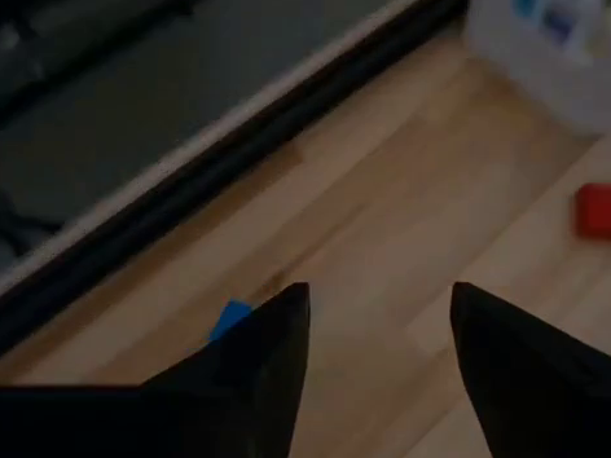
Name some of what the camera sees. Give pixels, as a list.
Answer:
- small blue cube [231, 317]

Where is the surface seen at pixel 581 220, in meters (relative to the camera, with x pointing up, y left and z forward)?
(0.005, -0.162, 0.230)

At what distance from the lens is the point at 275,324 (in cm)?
8.2

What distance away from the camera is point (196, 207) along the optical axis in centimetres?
25.3

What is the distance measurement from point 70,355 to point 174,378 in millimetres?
208

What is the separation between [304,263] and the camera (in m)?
0.242

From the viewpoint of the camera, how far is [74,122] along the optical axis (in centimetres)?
132.5

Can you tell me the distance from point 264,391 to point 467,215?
0.679 ft

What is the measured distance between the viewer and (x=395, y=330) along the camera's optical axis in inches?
8.89

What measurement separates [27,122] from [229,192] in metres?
1.361

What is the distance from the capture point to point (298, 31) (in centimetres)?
138.6

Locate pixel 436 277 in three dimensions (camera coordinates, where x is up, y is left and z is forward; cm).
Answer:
(-2.8, -7.5, 23.3)

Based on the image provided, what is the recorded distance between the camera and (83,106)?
1340 millimetres

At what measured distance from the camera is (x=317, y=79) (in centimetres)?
26.3

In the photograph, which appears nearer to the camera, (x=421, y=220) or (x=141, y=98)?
(x=421, y=220)

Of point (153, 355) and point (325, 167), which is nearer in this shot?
point (153, 355)

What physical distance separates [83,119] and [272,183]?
4.206ft

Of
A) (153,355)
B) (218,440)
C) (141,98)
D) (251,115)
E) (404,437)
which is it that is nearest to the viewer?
(218,440)
